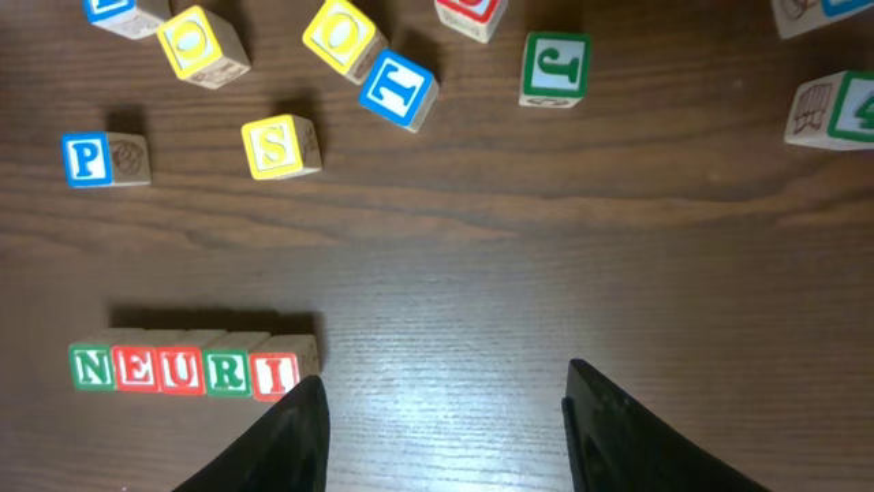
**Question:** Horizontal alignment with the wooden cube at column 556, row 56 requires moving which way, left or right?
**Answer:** Right

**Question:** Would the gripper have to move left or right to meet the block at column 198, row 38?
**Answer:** Left

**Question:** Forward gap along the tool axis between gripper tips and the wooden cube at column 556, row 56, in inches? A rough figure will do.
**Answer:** 6 inches

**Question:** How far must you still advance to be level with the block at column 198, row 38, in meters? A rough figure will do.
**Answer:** 0.18 meters

